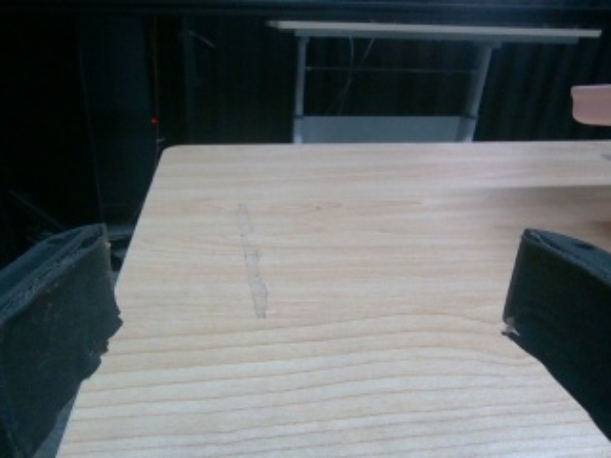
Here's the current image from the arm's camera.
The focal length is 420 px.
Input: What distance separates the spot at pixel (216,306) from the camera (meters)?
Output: approximately 0.216 m
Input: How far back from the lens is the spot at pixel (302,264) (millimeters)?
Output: approximately 257 mm
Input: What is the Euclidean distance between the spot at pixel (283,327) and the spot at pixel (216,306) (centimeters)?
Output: approximately 3.8 cm
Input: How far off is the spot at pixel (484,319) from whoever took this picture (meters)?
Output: approximately 0.220 m
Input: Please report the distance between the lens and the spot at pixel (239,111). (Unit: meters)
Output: approximately 1.097 m
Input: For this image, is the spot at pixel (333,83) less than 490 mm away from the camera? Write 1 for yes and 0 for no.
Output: 0
